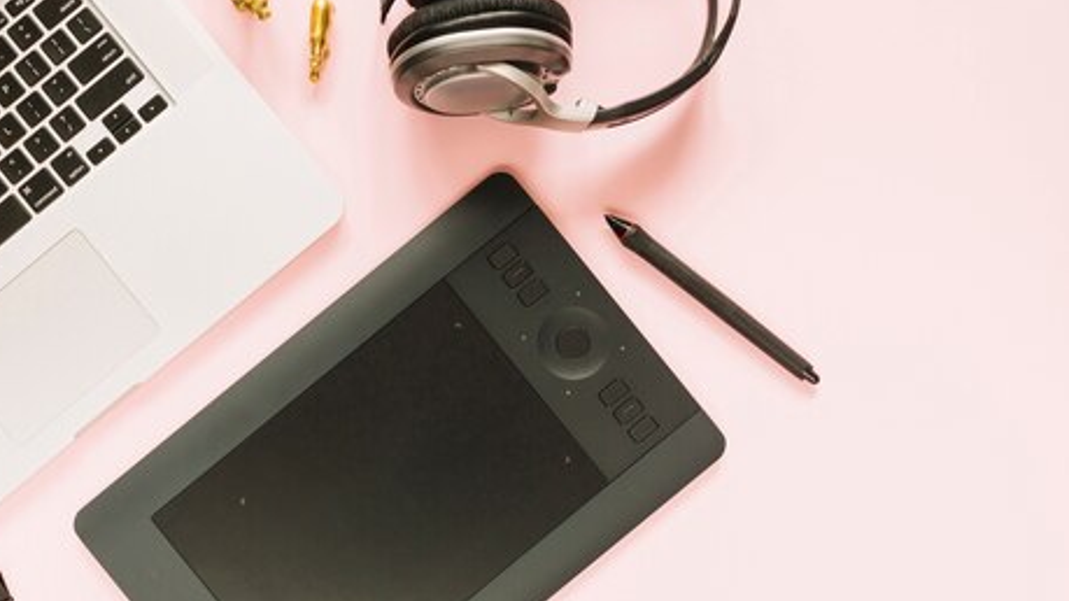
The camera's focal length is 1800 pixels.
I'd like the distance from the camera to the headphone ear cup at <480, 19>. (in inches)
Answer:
Approximately 36.7 inches.
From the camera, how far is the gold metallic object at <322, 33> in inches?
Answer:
Approximately 40.1 inches.
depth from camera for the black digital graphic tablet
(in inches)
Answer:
Approximately 40.2 inches.
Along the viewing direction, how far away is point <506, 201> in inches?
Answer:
Approximately 40.2 inches.
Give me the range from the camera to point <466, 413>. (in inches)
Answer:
Approximately 40.2 inches.
